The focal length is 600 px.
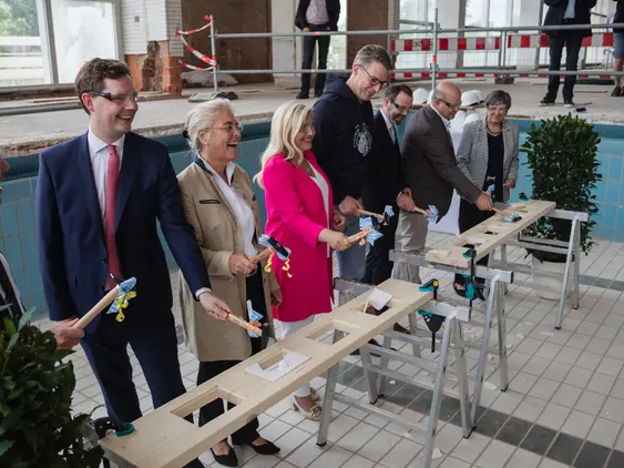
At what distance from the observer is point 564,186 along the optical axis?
4.53 meters

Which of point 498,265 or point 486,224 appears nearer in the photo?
point 486,224

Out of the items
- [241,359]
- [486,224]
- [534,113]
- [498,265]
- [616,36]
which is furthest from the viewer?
[616,36]

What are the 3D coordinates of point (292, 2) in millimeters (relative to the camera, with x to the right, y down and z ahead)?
(-315, -3628, 9425)

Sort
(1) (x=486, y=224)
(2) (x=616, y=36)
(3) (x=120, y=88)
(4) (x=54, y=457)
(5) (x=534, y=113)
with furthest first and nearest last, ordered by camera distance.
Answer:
1. (2) (x=616, y=36)
2. (5) (x=534, y=113)
3. (1) (x=486, y=224)
4. (3) (x=120, y=88)
5. (4) (x=54, y=457)

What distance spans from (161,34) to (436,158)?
231 inches

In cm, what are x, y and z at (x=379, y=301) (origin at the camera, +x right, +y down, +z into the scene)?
(29, 29, 257)

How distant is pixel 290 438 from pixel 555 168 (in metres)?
2.91

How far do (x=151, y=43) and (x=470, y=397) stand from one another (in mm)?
7287

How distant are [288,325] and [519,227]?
162 cm

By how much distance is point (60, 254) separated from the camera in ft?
7.21

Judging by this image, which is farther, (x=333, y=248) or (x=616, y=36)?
(x=616, y=36)

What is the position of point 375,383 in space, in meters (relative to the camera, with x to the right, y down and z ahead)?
(0.34, 0.80, 3.24)

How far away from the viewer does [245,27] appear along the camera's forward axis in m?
11.5

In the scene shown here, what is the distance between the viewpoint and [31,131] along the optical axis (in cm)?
475

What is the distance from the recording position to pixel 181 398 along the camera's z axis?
1.87m

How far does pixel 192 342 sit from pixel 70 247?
25.8 inches

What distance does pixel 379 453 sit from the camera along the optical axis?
286 centimetres

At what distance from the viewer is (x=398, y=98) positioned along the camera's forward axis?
3912 mm

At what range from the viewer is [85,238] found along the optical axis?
2.14 meters

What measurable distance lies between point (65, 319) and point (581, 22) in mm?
6103

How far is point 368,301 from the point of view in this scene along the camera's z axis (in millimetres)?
2585

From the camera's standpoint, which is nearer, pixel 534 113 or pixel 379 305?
pixel 379 305
